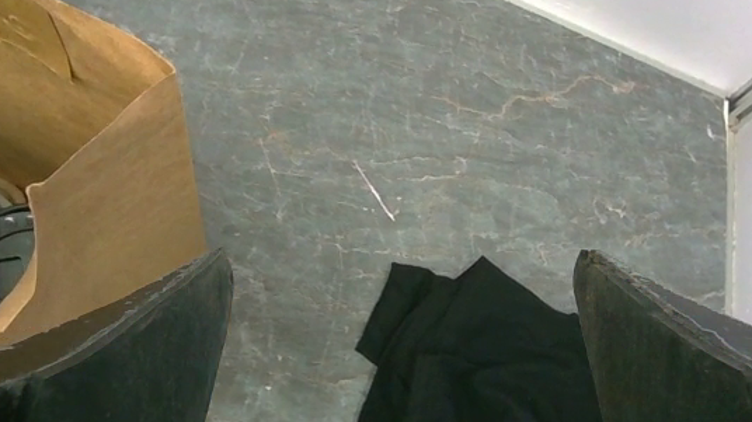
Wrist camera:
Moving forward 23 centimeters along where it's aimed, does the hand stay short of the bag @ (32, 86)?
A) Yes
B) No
B)

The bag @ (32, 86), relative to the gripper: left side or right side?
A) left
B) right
A)

